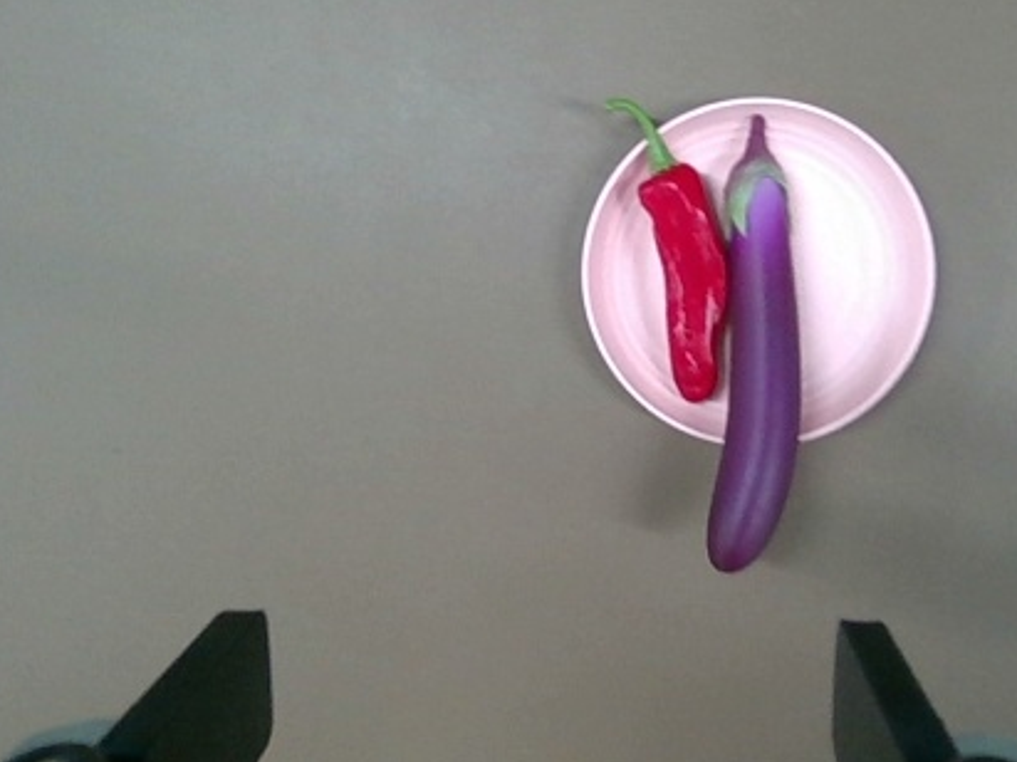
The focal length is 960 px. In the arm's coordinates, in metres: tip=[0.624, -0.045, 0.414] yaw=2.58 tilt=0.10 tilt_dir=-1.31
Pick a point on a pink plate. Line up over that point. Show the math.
Pink plate: at (862, 228)
Where the gripper would land: (645, 404)
Error right in the picture ~ 0.126 m
Error up in the picture ~ 0.099 m
Picture right, in the arm's axes = (cos(yaw), sin(yaw)) = (cos(2.58), sin(2.58)) = (-0.846, 0.533)
Picture up, in the arm's axes = (-sin(yaw), cos(yaw)) = (-0.533, -0.846)
Move = error right * picture right + error up * picture up = 0.126 * (-0.846, 0.533) + 0.099 * (-0.533, -0.846) = (-0.159, -0.017) m
Goal = tip + move = (0.624, -0.045) + (-0.159, -0.017) = (0.465, -0.062) m
Length of the move = sqrt((-0.159)**2 + (-0.017)**2) = 0.160 m
Lined up to begin with (within 0.02 m)? 0.160 >= 0.02, so no
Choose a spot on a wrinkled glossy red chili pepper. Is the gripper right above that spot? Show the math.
Wrinkled glossy red chili pepper: at (674, 196)
Where the gripper would land: (645, 404)
Error right in the picture ~ 0.018 m
Error up in the picture ~ 0.116 m
Picture right, in the arm's axes = (cos(yaw), sin(yaw)) = (cos(2.58), sin(2.58)) = (-0.846, 0.533)
Picture up, in the arm's axes = (-sin(yaw), cos(yaw)) = (-0.533, -0.846)
Move = error right * picture right + error up * picture up = 0.018 * (-0.846, 0.533) + 0.116 * (-0.533, -0.846) = (-0.077, -0.089) m
Goal = tip + move = (0.624, -0.045) + (-0.077, -0.089) = (0.547, -0.134) m
Length of the move = sqrt((-0.077)**2 + (-0.089)**2) = 0.118 m
Lined up (within 0.02 m)? 0.118 >= 0.02, so no
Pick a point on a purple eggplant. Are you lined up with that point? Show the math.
Purple eggplant: at (763, 303)
Where the gripper would land: (645, 404)
Error right in the picture ~ 0.065 m
Error up in the picture ~ 0.058 m
Picture right, in the arm's axes = (cos(yaw), sin(yaw)) = (cos(2.58), sin(2.58)) = (-0.846, 0.533)
Picture up, in the arm's axes = (-sin(yaw), cos(yaw)) = (-0.533, -0.846)
Move = error right * picture right + error up * picture up = 0.065 * (-0.846, 0.533) + 0.058 * (-0.533, -0.846) = (-0.086, -0.014) m
Goal = tip + move = (0.624, -0.045) + (-0.086, -0.014) = (0.538, -0.059) m
Length of the move = sqrt((-0.086)**2 + (-0.014)**2) = 0.087 m
Lined up (within 0.02 m)? 0.087 >= 0.02, so no
